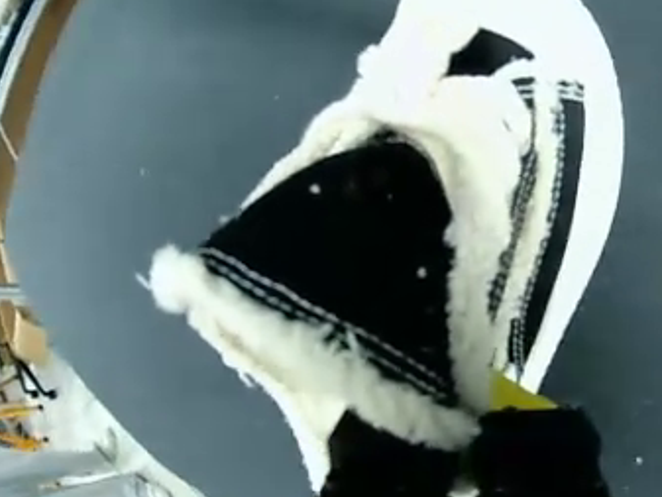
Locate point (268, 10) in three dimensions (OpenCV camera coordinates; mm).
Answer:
(-58, -171, 271)

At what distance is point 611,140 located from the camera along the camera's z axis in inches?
6.56

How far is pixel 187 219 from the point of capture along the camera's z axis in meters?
0.289

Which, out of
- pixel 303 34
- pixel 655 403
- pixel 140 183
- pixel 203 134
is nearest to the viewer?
pixel 655 403

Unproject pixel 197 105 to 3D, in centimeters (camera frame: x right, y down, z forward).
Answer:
(-10.8, -10.3, 29.3)

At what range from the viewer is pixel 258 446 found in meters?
0.260

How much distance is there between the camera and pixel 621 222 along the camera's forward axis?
0.551 ft

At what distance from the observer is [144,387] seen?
0.313 metres

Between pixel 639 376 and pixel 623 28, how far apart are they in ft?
0.651

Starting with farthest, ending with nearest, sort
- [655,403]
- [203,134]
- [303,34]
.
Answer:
[203,134]
[303,34]
[655,403]

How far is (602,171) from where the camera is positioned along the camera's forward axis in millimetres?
169

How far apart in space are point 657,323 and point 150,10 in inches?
19.29

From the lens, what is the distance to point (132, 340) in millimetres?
319

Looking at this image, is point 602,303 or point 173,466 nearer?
point 602,303

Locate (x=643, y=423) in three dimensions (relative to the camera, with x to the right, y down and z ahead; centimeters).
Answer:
(15.5, 10.1, 15.8)

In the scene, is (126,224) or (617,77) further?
(126,224)

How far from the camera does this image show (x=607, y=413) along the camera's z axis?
0.549 ft

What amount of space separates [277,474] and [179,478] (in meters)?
0.116

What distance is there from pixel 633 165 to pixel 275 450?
0.278m

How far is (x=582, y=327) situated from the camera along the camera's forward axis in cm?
17.6

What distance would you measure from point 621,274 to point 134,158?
1.198 ft

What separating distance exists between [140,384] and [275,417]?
0.144 meters

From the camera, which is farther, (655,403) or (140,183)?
(140,183)
